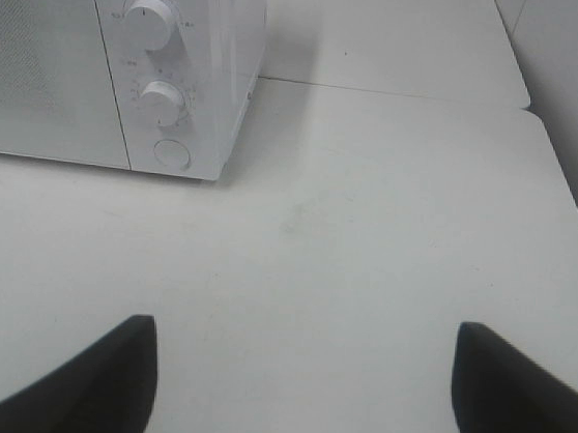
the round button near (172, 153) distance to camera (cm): 51.3
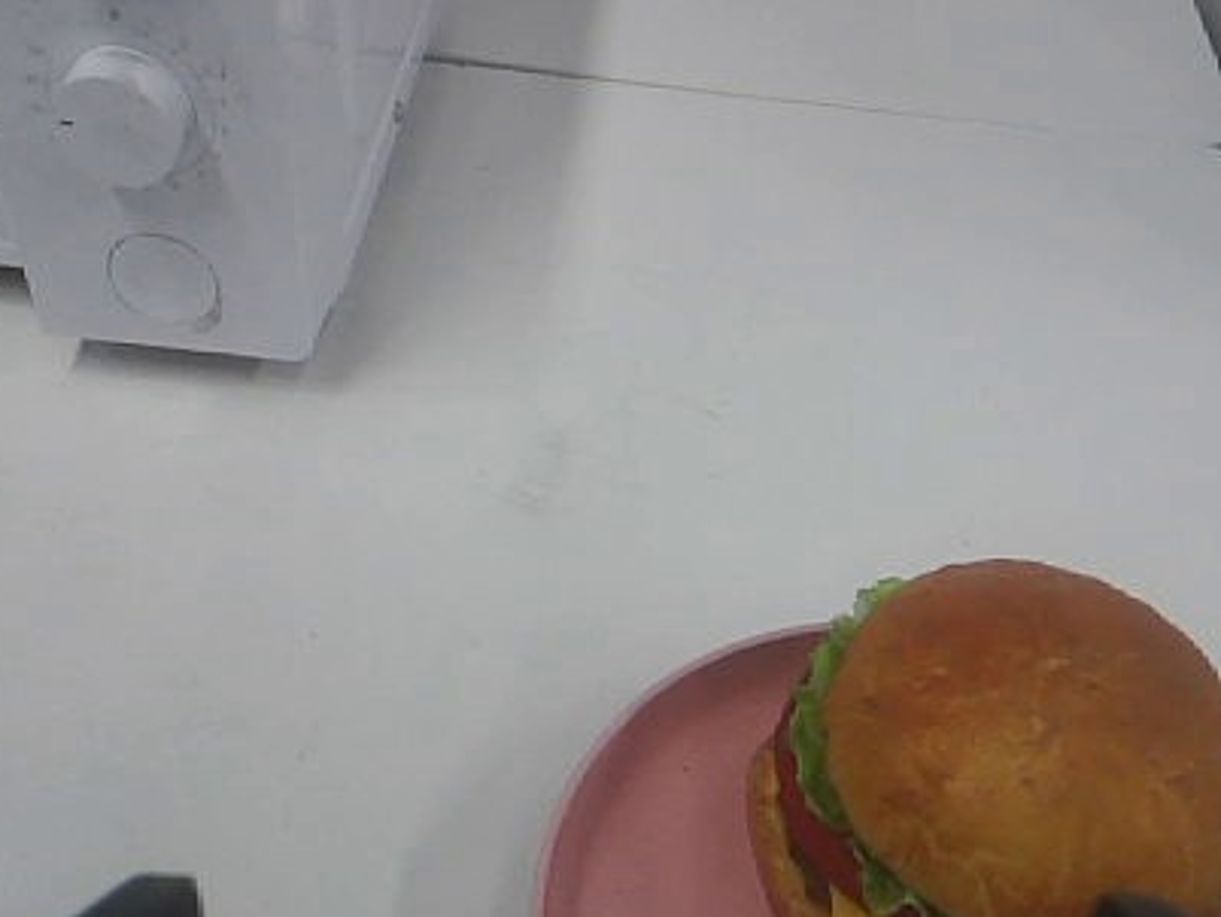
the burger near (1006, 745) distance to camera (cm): 32.8
